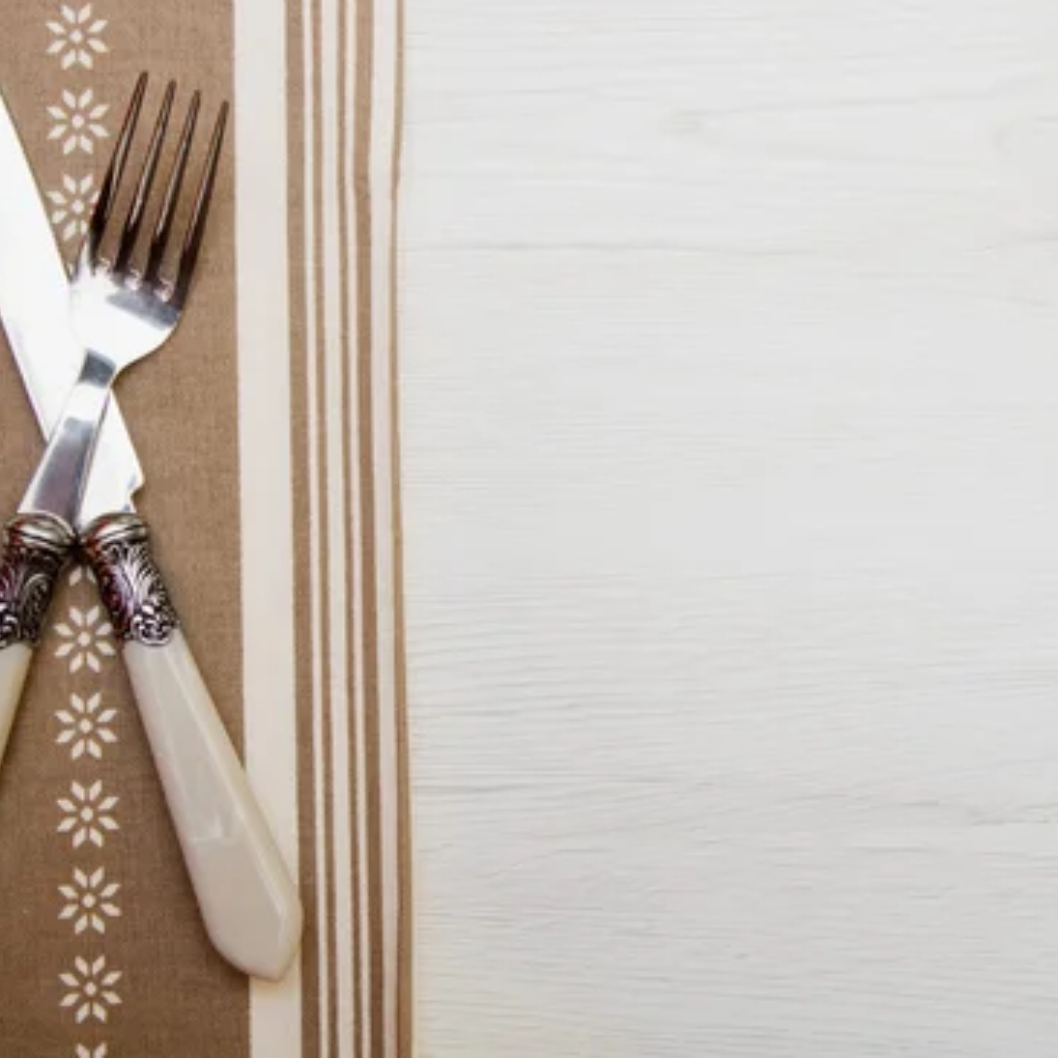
Measured end to end, the fork tine at pixel 201,210 is approximately 4.8 centimetres.
